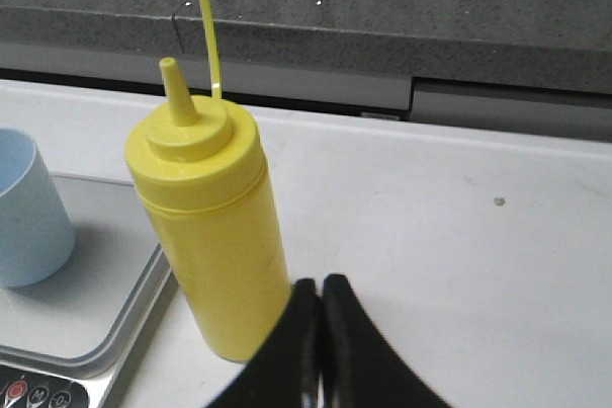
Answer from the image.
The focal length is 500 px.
Which side of centre, right or left, is the only one the scale seen at (71, 328) is absent from?
right

Scanning the photo from top to bottom, do you reach the cup before the bottle seen at (196, 161)?
no

Suppose a light puff of air blows the cup slightly toward the camera's right. Do the cup and the bottle seen at (196, 161) end up closer together or further apart?
closer together

Would swinging the camera right bring the cup closer to the middle of the image?
no

If I push the scale seen at (71, 328) from its left side, will it move away from the centre or toward the centre of the photo?
toward the centre

